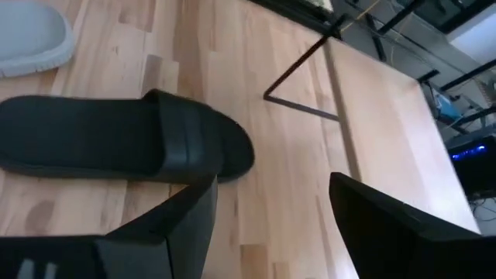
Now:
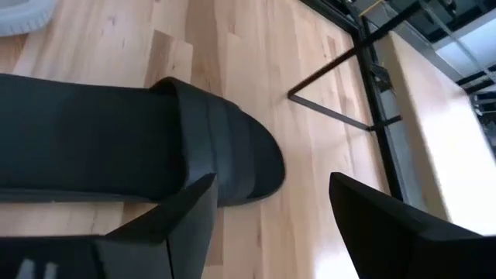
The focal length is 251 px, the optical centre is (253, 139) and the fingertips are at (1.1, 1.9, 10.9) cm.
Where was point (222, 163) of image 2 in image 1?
[193, 148]
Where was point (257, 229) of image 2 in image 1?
[234, 202]
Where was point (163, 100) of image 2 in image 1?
[149, 107]
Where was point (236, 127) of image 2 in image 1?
[207, 123]
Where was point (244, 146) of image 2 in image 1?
[213, 136]
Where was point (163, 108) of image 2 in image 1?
[148, 113]
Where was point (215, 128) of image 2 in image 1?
[188, 124]
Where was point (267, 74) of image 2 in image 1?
[244, 80]
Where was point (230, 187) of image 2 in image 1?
[200, 167]
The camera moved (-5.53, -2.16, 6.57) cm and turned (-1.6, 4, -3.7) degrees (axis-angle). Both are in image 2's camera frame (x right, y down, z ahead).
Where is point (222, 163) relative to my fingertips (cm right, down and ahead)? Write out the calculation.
Match in image 1: (193, 148)
Lens distortion: small
Without the rotation = (193, 148) rotated by (1.6, -4, 3.7) degrees = (174, 137)
Parallax in x = 174 - 222 = -48 px
Pixels from centre = 174 - 253 = -79 px
Depth = (focal length × move right - pixels from centre × move ahead) / parallax = (251 × (-5.53) - (-79) × 6.57) / (-48) = (-1388.03 - (-519.03)) / (-48) = -869 / (-48) = 18.1 cm
Right of the camera = (x - centre x) × depth / focal length = (222 - 253) × 18.1 / 251 = -2.2 cm
Down from the camera = (y - centre y) × depth / focal length = (163 - 139) × 18.1 / 251 = 1.7 cm
Offset = (right, down, depth) - fingertips = (-2.2, 1.7, 18.1) - (1.1, 1.9, 10.9) = (-3.3, -0.2, 7.2) cm
Is that point where the fingertips would close? no
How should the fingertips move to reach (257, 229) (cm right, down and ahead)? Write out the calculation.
Match in image 1: (234, 202)
Lens distortion: small
Without the rotation = (234, 202) rotated by (1.6, -4, 3.7) degrees = (213, 193)
Parallax in x = 213 - 257 = -44 px
Pixels from centre = 213 - 253 = -40 px
Depth = (focal length × move right - pixels from centre × move ahead) / parallax = (251 × (-5.53) - (-40) × 6.57) / (-44) = (-1388.03 - (-262.8)) / (-44) = -1125.23 / (-44) = 25.6 cm
Right of the camera = (x - centre x) × depth / focal length = (257 - 253) × 25.6 / 251 = 0.4 cm
Down from the camera = (y - centre y) × depth / focal length = (229 - 139) × 25.6 / 251 = 9.2 cm
Offset = (right, down, depth) - fingertips = (0.4, 9.2, 25.6) - (1.1, 1.9, 10.9) = (-0.7, 7.3, 14.7) cm
Is that point where the fingertips would close? no
